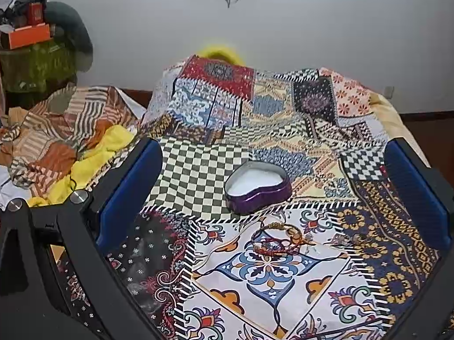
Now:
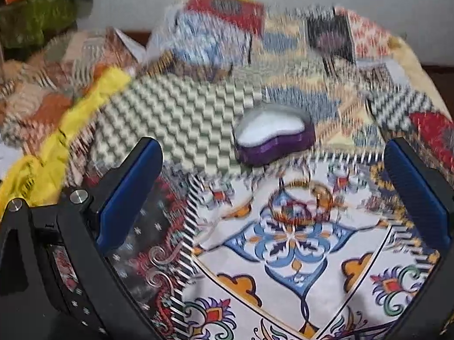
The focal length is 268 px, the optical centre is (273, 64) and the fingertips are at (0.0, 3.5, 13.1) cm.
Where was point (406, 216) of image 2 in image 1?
[364, 250]
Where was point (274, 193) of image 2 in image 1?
[256, 233]
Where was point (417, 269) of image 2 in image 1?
[368, 289]
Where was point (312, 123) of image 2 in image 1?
[289, 179]
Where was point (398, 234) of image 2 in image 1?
[355, 263]
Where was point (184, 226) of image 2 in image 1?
[184, 257]
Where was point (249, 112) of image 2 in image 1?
[238, 169]
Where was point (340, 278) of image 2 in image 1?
[304, 294]
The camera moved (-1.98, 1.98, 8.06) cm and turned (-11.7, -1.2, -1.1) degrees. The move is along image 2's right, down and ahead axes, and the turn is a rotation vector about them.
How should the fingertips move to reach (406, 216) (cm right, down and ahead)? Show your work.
Match in image 1: (364, 250)
Lens distortion: too large to triangulate
Depth ≈ 21.0 cm
Right of the camera ≈ 13.2 cm
Down from the camera ≈ 15.1 cm
Offset = (right, down, depth) - fingertips = (13.2, 15.1, 21.0) - (0.0, 3.5, 13.1) = (13.2, 11.6, 7.9) cm
Between the fingers? no
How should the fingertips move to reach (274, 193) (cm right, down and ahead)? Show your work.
Match in image 1: (256, 233)
Lens distortion: too large to triangulate
Depth ≈ 24.9 cm
Right of the camera ≈ 0.1 cm
Down from the camera ≈ 13.1 cm
Offset = (right, down, depth) - fingertips = (0.1, 13.1, 24.9) - (0.0, 3.5, 13.1) = (0.1, 9.6, 11.8) cm
Between the fingers? no
